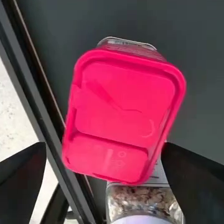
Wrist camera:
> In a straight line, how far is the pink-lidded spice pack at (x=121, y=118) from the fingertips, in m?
0.03
